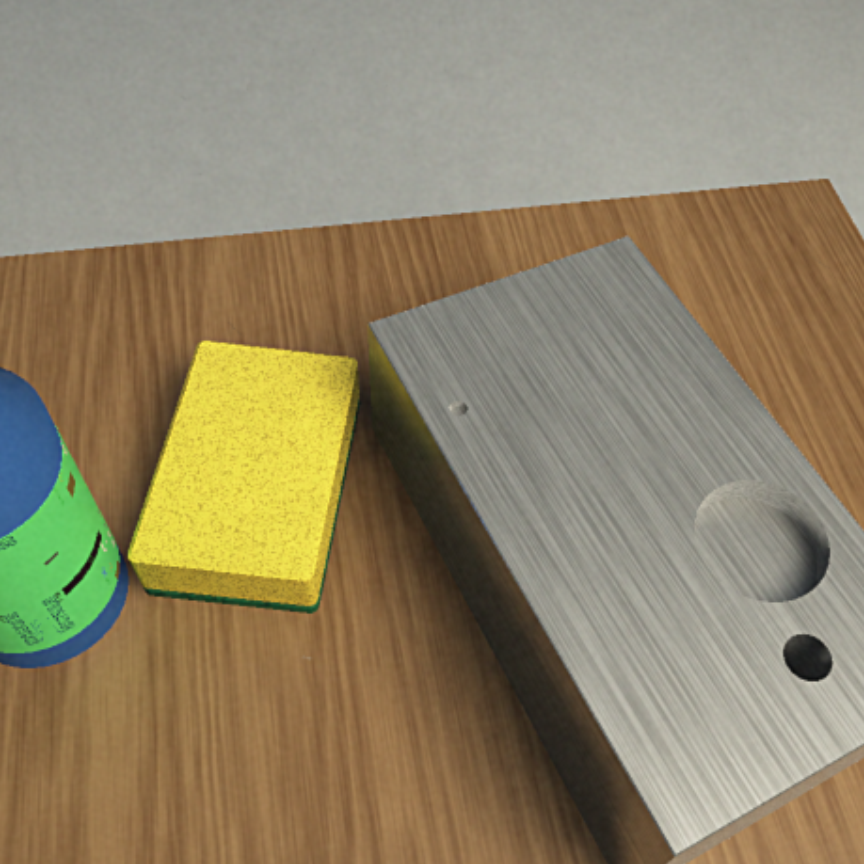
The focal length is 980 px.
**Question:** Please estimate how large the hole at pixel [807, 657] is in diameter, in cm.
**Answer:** 1.6 cm

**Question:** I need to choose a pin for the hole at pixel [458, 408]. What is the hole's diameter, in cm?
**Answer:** 0.7 cm

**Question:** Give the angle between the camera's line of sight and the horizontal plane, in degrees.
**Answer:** 56°

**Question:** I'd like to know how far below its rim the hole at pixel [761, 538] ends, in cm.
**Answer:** 1.3 cm

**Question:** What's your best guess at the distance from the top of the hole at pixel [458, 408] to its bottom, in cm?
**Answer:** 0.4 cm

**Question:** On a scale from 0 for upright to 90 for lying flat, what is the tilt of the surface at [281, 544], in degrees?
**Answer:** 90°

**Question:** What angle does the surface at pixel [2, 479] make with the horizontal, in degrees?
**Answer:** 60°

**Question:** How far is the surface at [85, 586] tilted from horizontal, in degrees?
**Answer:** 90°

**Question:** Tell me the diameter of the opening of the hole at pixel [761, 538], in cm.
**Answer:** 4.7 cm

